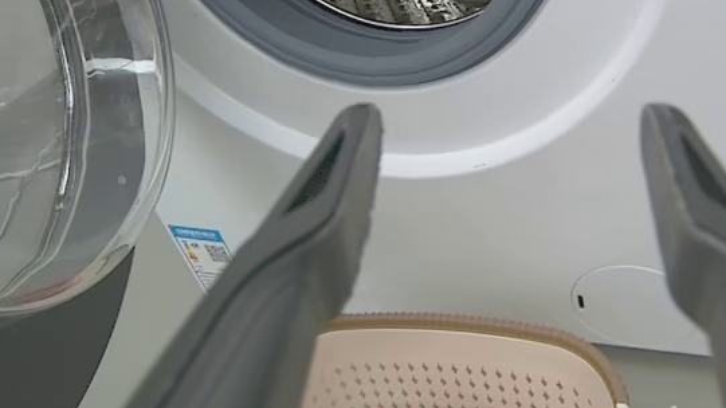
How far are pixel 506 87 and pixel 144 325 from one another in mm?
563

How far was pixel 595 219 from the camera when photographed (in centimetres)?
52.6

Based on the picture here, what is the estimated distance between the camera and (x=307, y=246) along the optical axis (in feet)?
0.289

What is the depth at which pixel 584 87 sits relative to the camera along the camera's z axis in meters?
0.461

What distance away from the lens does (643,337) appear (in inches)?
23.65

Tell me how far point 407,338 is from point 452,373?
0.049 metres

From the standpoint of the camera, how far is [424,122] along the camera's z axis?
55.0 centimetres

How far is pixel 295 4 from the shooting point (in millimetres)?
600

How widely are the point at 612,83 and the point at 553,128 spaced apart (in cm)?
6.5

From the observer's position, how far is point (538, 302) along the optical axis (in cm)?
62.4

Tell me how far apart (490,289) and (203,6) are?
0.359 metres

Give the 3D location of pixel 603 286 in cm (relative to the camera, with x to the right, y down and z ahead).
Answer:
(20.9, 7.4, 57.5)

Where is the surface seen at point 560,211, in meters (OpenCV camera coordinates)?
(0.159, 0.008, 0.535)

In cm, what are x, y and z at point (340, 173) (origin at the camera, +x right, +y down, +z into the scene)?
(-0.3, -0.5, 9.8)

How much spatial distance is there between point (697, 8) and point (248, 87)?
388mm

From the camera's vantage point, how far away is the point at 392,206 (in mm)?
606

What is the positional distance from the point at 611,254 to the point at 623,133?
0.130m

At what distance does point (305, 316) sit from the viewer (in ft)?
0.280
